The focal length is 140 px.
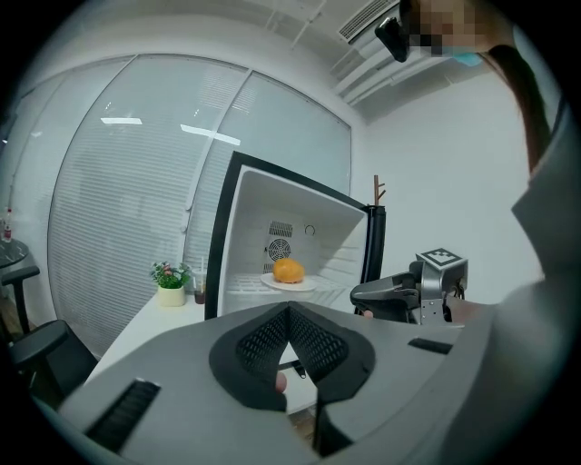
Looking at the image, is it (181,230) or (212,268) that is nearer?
(212,268)

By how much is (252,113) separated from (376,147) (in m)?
1.195

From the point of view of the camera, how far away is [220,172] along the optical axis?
0.629 m

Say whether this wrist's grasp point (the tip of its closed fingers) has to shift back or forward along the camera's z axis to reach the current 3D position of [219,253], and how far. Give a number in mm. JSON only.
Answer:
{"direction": "forward", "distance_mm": 93}

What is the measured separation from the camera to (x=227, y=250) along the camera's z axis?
0.687ft

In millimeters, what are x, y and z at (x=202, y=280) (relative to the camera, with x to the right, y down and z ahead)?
(-383, 214, 528)

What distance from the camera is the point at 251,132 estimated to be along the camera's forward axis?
700 millimetres

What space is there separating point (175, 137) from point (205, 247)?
2.001 feet

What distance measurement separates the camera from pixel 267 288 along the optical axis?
301 mm

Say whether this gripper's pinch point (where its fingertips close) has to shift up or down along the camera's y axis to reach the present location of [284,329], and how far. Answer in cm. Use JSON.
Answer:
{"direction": "down", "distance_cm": 2.2}

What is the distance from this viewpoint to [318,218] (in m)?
0.487

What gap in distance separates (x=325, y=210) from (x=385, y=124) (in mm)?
1543

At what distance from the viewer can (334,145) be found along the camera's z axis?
3.307 ft

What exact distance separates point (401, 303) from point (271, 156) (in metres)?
0.866

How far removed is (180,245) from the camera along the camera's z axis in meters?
0.543

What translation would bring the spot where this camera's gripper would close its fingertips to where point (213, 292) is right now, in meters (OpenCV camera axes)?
(-0.132, 0.046, 0.086)

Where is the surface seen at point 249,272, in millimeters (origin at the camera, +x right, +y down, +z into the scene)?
(-130, 132, 421)

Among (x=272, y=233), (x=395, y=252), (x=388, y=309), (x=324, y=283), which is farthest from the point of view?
(x=395, y=252)

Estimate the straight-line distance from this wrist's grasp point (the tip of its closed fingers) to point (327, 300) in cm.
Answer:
40.7

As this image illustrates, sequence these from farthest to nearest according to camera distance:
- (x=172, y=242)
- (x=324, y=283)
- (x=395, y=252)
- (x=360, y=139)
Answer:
1. (x=360, y=139)
2. (x=395, y=252)
3. (x=172, y=242)
4. (x=324, y=283)

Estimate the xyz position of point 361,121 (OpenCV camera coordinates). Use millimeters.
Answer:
(834, -1285, 1223)

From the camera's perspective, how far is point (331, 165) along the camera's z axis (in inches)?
38.69

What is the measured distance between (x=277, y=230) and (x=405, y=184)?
1.107m

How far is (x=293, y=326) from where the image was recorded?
0.092 metres

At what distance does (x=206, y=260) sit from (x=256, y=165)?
0.533 meters

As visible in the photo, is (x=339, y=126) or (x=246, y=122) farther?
(x=339, y=126)

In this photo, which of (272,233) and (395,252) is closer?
(272,233)
